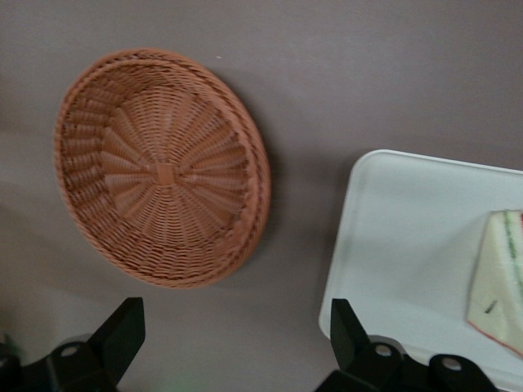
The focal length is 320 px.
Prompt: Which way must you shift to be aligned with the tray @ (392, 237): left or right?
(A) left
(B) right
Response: (B) right

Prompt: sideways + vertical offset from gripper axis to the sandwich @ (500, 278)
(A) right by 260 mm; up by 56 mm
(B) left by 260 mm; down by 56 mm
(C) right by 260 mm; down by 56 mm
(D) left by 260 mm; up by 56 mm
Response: (C) right by 260 mm; down by 56 mm

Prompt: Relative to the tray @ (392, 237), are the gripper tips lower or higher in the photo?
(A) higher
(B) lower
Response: (B) lower

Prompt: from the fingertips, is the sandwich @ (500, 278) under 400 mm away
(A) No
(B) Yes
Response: (B) Yes

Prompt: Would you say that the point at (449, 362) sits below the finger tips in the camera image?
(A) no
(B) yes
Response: (B) yes

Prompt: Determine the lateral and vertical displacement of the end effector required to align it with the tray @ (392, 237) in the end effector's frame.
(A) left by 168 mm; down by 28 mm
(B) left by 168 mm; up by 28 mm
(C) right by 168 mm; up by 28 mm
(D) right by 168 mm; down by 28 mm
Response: (D) right by 168 mm; down by 28 mm

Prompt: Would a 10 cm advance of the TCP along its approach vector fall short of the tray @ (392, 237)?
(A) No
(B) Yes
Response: (B) Yes

